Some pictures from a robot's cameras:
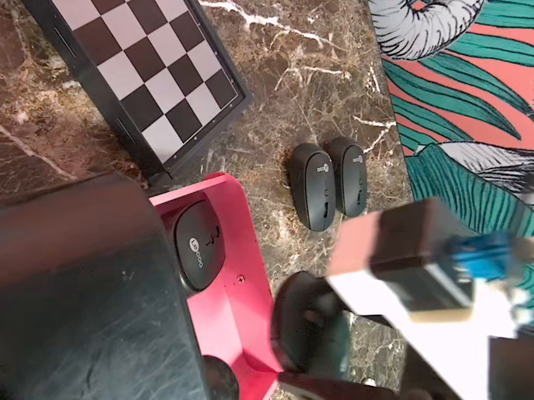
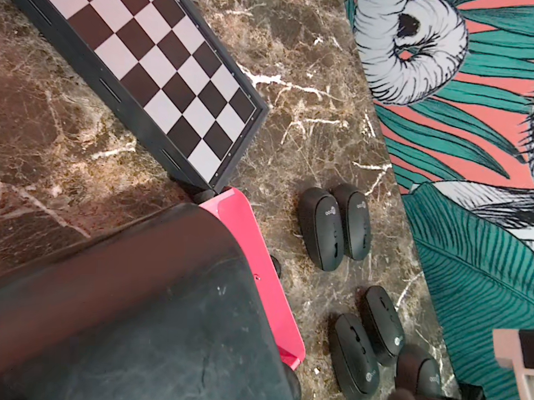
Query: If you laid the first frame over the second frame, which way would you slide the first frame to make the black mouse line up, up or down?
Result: down
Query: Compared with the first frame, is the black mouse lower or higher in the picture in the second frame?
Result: lower
